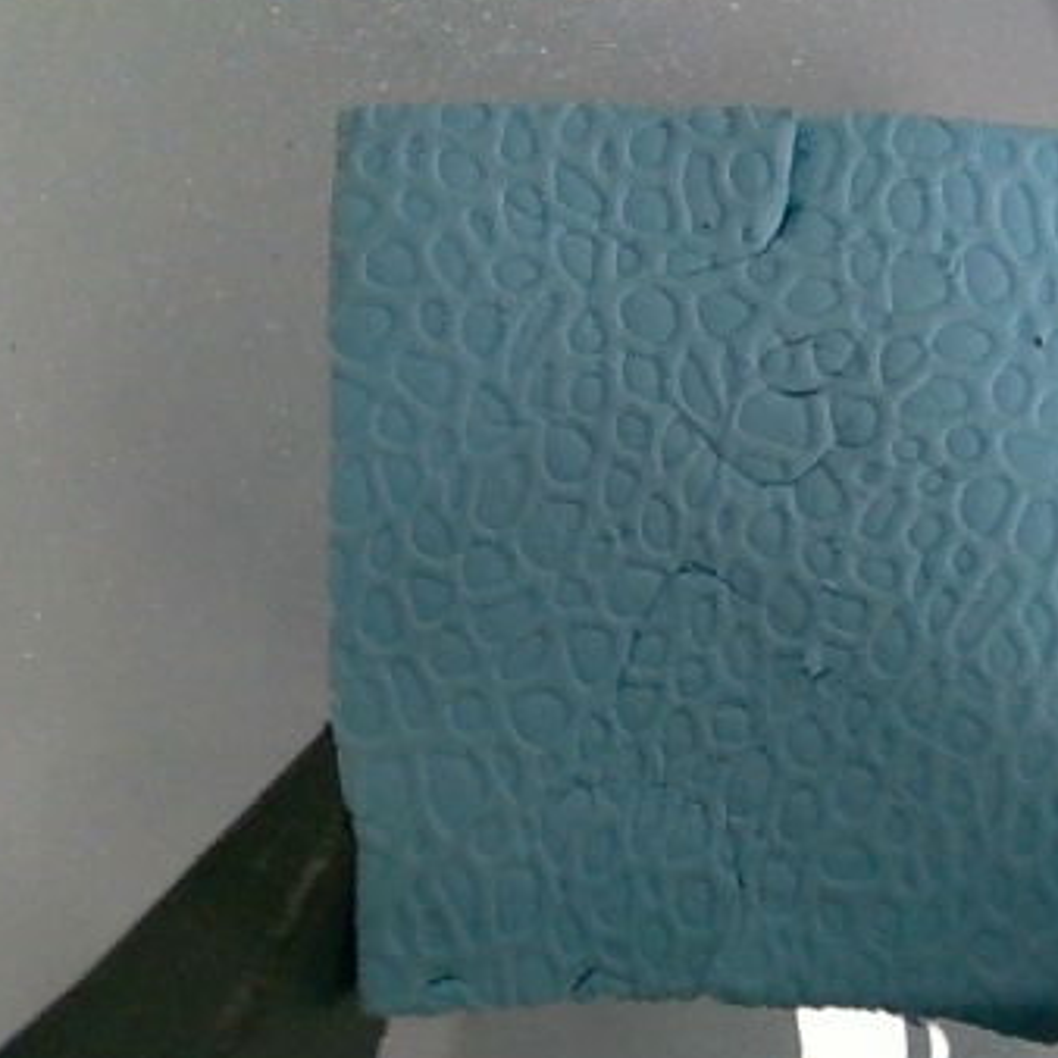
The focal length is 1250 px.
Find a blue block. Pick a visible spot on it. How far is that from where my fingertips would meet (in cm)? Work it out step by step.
Where the fingertips would meet: at (715, 723), depth ≈ 10.0 cm
Blue block: at (774, 442), depth ≈ 7.9 cm
Forward = object depth − fingertip depth = 7.9 − 10.0 = -2.1 cm
Right of the fingertips ≈ 0.2 cm
Down from the fingertips ≈ -2.3 cm
Total distance = √(forward² + right² + down²) = √((-2.1)² + 0.2² + (-2.3)²) = 3.1 cm
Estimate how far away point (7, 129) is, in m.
0.150
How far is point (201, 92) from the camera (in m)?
0.150
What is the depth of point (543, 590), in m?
0.079
